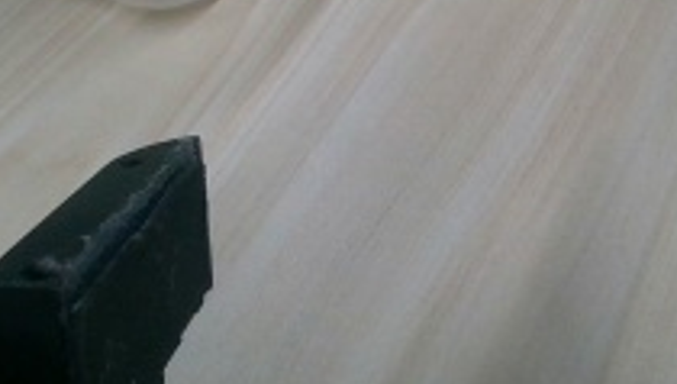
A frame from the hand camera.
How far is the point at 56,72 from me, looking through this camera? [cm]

19.9 centimeters

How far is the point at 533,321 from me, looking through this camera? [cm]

15.1 centimeters

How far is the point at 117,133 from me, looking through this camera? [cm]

18.7 centimeters

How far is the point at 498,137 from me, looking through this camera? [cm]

17.3 centimeters

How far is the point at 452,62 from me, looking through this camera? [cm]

18.5 centimeters

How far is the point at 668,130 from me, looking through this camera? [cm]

16.8 centimeters

